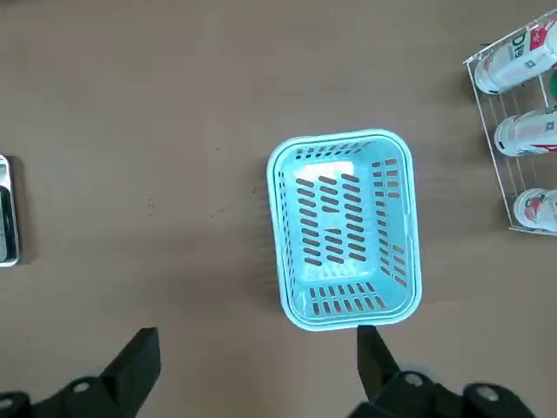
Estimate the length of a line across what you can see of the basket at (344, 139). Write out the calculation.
Actual size ~ 19.8 cm
Edge pixels: (274, 238), (417, 222)
Apparent size = sqrt((417 - 274)**2 + (238 - 222)**2) = 144 px
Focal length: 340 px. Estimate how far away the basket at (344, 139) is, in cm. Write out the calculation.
Depth = focal length * actual size / apparent size = 340 * 19.8 / 144 = 46.8 cm
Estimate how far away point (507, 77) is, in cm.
47.9
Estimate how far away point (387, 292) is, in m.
0.54
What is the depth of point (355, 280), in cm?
61.3
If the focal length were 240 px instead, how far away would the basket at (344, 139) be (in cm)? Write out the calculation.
Depth = focal length * actual size / apparent size = 240 * 19.8 / 144 = 33.0 cm
